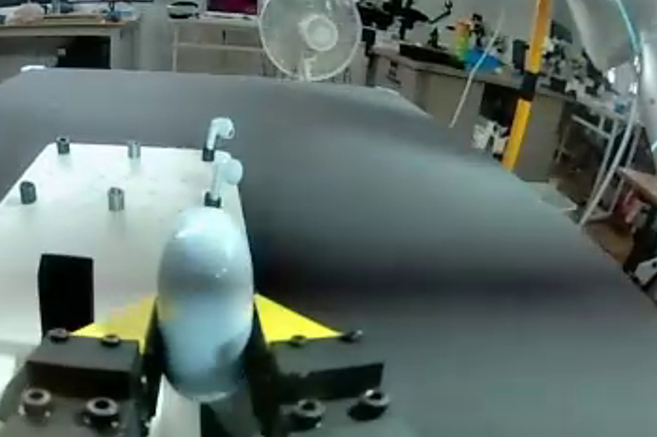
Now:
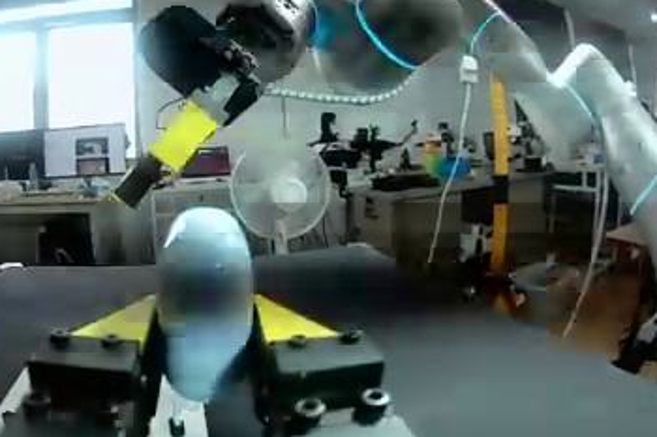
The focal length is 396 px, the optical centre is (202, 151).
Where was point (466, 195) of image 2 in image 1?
[488, 89]
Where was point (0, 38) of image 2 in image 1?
out of view
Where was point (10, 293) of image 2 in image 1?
[30, 91]
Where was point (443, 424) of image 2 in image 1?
[474, 261]
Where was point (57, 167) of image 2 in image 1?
out of view
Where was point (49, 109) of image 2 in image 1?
out of view
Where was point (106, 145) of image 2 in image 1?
out of view
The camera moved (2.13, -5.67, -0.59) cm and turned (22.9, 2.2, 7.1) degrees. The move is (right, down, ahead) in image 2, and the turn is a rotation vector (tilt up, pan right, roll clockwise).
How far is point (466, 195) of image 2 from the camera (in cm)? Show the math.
Match in image 1: (488, 89)
Lens distortion: too large to triangulate
Estimated depth ≈ 159.6 cm
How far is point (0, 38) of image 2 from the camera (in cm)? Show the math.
Match in image 1: out of view, so can't triangulate
Estimated depth ≈ 285.7 cm
